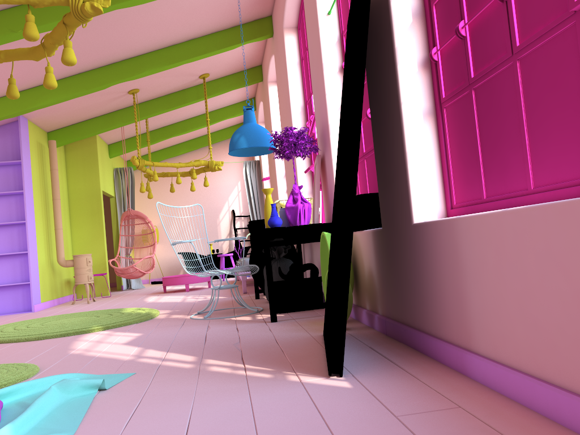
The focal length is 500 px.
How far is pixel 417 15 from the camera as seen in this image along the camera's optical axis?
281 cm

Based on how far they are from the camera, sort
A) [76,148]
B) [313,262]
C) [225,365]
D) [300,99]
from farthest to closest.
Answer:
[76,148]
[300,99]
[313,262]
[225,365]

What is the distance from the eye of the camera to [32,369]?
313 cm

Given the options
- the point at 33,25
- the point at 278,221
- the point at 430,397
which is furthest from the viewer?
the point at 278,221

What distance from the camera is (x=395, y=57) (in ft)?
9.15

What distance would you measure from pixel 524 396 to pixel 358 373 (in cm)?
83

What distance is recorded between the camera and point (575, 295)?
151 cm

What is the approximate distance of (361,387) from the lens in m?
2.20

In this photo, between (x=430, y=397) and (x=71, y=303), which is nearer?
(x=430, y=397)

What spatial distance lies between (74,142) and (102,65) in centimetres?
328

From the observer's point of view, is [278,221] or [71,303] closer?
[278,221]

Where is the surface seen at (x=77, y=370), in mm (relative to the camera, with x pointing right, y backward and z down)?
(-1322, -3131, 915)

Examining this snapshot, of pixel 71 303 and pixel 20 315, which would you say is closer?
pixel 20 315

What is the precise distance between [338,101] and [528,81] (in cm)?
269

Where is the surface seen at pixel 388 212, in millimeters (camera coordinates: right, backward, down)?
(612, -3126, -66)

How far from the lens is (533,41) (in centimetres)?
193

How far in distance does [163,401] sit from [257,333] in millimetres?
1589

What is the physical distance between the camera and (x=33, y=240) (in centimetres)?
788

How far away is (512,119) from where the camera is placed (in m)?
2.12

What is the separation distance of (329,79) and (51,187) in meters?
6.40

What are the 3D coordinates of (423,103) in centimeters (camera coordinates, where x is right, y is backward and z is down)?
(74, -279, -67)

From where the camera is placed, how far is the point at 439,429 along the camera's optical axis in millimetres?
1649

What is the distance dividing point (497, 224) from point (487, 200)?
0.49 meters
